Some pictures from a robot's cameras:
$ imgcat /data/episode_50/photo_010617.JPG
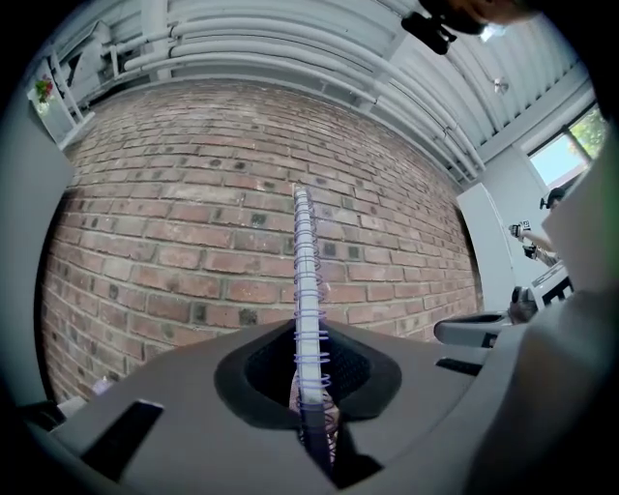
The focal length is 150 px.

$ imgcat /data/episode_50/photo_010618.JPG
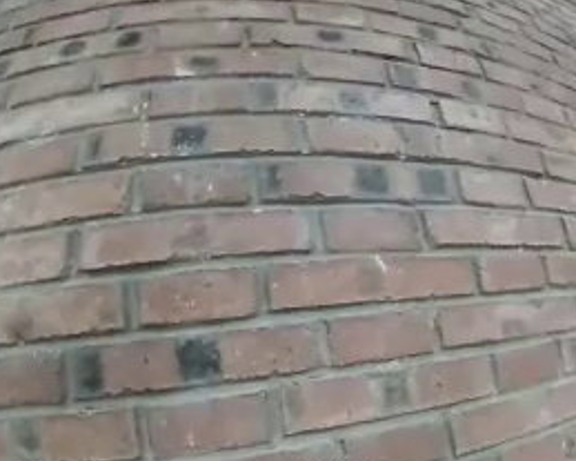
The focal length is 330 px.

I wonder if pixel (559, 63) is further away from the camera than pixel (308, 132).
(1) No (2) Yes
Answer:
(2) Yes
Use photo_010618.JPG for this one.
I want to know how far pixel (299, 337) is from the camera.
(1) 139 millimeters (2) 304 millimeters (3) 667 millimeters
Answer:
(2) 304 millimeters
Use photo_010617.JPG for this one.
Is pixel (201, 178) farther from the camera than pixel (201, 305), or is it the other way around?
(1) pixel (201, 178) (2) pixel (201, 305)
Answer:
(1) pixel (201, 178)
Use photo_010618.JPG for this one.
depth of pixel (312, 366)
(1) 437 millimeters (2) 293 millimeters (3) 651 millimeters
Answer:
(2) 293 millimeters
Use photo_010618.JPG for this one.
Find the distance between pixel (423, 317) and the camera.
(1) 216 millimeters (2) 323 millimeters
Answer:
(2) 323 millimeters
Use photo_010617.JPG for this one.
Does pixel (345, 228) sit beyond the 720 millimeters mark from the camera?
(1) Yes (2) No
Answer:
(2) No
